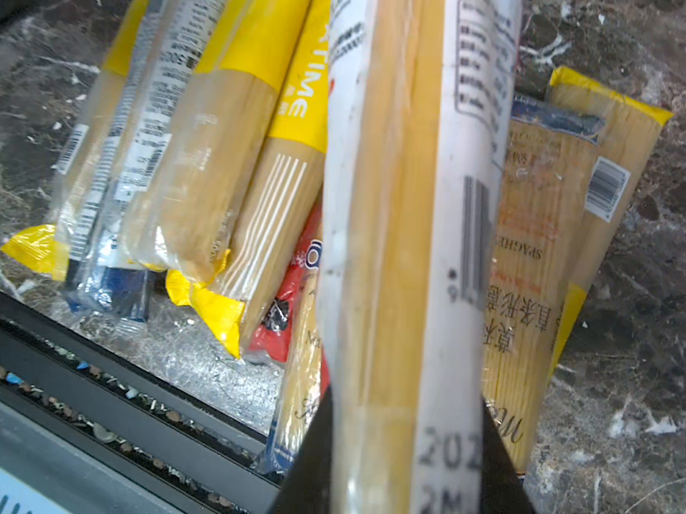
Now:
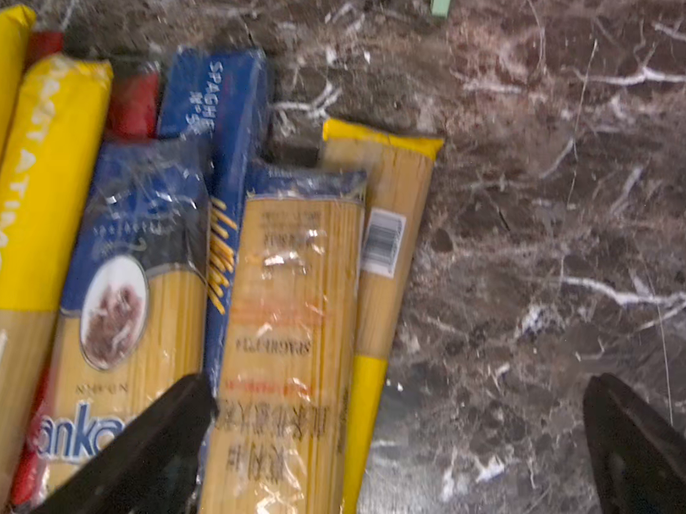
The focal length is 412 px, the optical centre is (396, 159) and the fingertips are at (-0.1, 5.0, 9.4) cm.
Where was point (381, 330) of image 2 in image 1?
[590, 266]
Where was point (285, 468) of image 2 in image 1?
[511, 343]
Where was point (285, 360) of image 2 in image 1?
[518, 257]
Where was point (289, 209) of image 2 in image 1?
[532, 133]
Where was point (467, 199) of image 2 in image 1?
[682, 176]
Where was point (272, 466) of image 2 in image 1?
[500, 338]
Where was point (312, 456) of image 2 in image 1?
[534, 342]
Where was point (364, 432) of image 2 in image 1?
[560, 347]
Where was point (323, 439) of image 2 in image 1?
[543, 333]
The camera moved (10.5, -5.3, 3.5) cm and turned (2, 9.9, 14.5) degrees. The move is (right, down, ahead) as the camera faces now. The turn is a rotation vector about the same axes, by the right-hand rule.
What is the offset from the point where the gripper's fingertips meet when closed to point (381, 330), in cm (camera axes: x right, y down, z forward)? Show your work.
In image 1: (590, 266)
Lens distortion: small
With the camera's turn undone = (590, 266) rotated by (-2, -9.9, -14.5) degrees = (531, 233)
Parallax in x = 531 - 381 = 150 px
Pixels from centre = 531 - 396 = 135 px
Depth = (focal length * move right - pixels from centre * move ahead) / parallax = (412 * 10.5 - 135 * 3.5) / 150 = (4326 - 472.5) / 150 = 3853.5 / 150 = 25.7 cm
Right of the camera ≈ -0.9 cm
Down from the camera ≈ 10.0 cm
Offset = (right, down, depth) - fingertips = (-0.9, 10.0, 25.7) - (-0.1, 5.0, 9.4) = (-0.8, 5.0, 16.3) cm
If I closed now, would that point be between the fingertips? no
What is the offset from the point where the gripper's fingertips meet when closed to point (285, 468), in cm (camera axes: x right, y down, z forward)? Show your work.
In image 1: (511, 343)
Lens distortion: small
With the camera's turn undone = (511, 343) rotated by (-2, -9.9, -14.5) degrees = (481, 327)
Parallax in x = 481 - 285 = 196 px
Pixels from centre = 481 - 396 = 85 px
Depth = (focal length * move right - pixels from centre * move ahead) / parallax = (412 * 10.5 - 85 * 3.5) / 196 = (4326 - 297.5) / 196 = 4028.5 / 196 = 20.6 cm
Right of the camera ≈ -5.6 cm
Down from the camera ≈ 14.5 cm
Offset = (right, down, depth) - fingertips = (-5.6, 14.5, 20.6) - (-0.1, 5.0, 9.4) = (-5.5, 9.5, 11.2) cm
If I closed now, would that point be between the fingertips? no
